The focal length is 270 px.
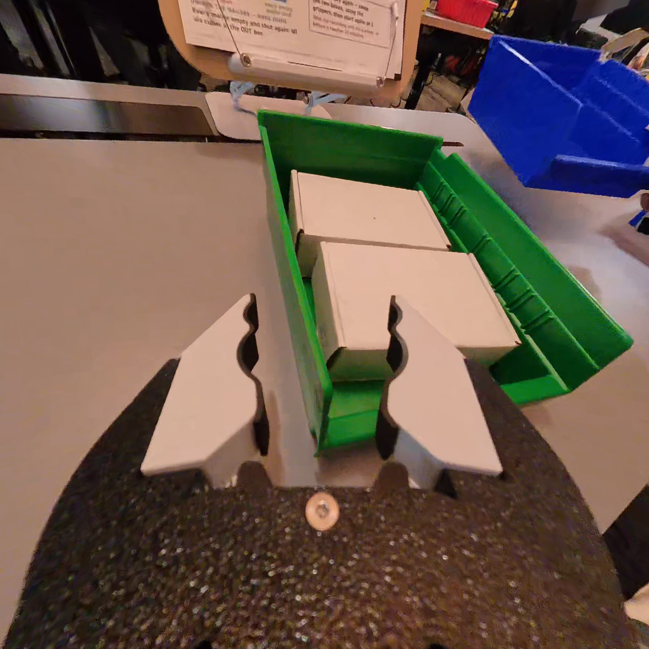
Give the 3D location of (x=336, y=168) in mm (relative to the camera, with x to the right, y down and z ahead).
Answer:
(14, -181, 317)

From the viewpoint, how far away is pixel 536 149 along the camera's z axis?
377 millimetres

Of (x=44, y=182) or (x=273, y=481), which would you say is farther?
(x=44, y=182)

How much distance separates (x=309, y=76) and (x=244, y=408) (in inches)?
16.91

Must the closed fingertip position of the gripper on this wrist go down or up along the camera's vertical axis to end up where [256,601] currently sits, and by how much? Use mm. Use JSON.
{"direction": "down", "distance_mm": 55}

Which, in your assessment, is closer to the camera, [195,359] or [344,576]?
[344,576]

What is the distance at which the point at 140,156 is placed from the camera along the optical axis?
0.344 m

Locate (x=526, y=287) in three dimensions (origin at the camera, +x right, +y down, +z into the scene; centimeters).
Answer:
(17.3, -3.1, 23.3)

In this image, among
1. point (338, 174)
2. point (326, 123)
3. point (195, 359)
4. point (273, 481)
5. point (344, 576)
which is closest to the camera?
point (344, 576)

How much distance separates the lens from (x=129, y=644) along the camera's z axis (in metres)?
0.037

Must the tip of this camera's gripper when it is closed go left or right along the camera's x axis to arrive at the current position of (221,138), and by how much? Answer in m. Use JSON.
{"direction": "left", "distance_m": 0.158}

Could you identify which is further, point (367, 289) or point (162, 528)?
point (367, 289)

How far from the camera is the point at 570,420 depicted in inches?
10.14

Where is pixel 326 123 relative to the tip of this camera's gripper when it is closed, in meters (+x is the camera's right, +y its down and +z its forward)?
(0.002, -0.187, 0.120)

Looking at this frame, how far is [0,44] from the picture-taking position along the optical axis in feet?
3.424

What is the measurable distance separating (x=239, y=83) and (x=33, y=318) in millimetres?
429

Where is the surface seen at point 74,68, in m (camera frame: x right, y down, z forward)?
(-0.505, -0.517, 0.549)

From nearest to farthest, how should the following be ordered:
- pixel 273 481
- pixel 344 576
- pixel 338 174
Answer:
pixel 344 576, pixel 273 481, pixel 338 174

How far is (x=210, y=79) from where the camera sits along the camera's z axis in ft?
7.294

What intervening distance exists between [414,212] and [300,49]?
254 millimetres

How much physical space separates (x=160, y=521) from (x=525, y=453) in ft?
0.258

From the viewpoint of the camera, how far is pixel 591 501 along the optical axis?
0.218 m

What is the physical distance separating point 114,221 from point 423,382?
333mm

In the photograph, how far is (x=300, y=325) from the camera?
158mm

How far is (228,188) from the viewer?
34.7 centimetres

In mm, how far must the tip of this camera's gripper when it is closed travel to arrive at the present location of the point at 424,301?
108

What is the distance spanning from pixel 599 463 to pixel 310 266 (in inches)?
12.35
